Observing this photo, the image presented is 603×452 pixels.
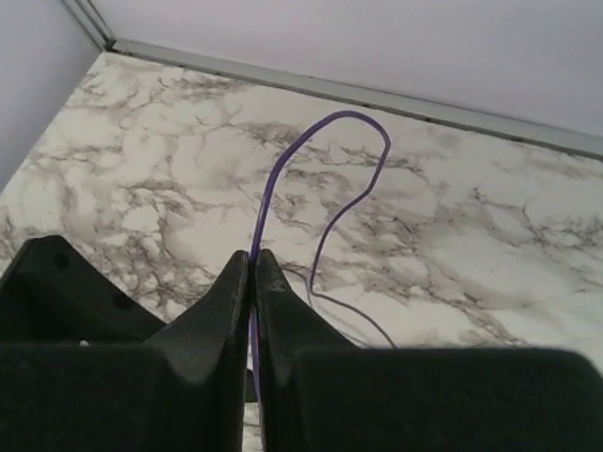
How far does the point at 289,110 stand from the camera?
69.8 cm

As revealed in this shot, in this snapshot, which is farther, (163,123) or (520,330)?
(163,123)

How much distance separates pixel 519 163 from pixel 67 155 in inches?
24.35

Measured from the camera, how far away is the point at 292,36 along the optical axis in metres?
0.672

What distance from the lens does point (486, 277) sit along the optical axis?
545 millimetres

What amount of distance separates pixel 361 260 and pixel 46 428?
0.561 metres

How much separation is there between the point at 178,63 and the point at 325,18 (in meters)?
0.288

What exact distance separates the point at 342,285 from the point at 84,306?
0.390 meters

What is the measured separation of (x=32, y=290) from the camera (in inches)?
8.07

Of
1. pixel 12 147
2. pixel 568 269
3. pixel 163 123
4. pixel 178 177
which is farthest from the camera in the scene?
pixel 12 147

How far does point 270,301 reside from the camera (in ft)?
0.335

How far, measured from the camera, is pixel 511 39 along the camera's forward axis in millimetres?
532

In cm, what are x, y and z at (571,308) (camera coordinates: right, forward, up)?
(25.3, 51.5, -7.7)

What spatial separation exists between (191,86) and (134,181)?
169mm

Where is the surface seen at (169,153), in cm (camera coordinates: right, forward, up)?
(-18.5, 71.6, 10.2)

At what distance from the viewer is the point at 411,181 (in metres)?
0.611

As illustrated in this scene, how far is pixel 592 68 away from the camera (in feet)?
1.724

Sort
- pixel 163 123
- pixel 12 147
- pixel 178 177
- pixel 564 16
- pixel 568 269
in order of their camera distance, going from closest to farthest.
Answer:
pixel 564 16, pixel 568 269, pixel 178 177, pixel 163 123, pixel 12 147

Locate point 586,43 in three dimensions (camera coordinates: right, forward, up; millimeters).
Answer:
(267, 501, 172)

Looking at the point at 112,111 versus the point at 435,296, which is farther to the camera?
the point at 112,111

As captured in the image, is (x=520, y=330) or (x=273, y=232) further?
(x=273, y=232)

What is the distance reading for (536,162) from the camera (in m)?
0.584

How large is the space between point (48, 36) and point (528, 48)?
697 mm
